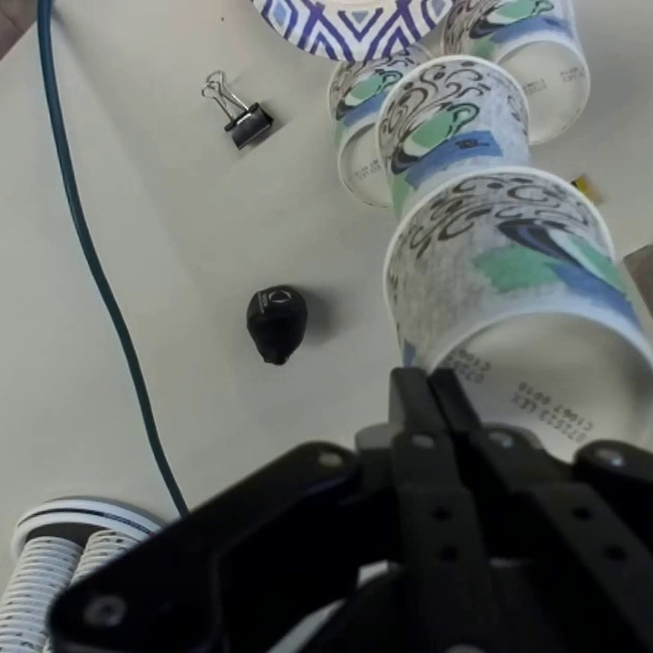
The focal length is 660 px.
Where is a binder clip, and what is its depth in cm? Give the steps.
Pixel: (248, 125)
Edge pixels: (206, 80), (260, 138)
Size in pixels = √((260 - 206)² + (138 - 80)²) = 79 px
Real size ≈ 5.8 cm
Depth = focal length · real size / size in pixels = 660 · 5.8 / 79 = 48.5 cm
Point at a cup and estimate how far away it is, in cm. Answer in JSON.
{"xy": [510, 307], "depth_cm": 16.8}
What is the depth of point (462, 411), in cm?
14.3
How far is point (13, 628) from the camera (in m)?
0.772
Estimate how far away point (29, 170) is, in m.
0.561
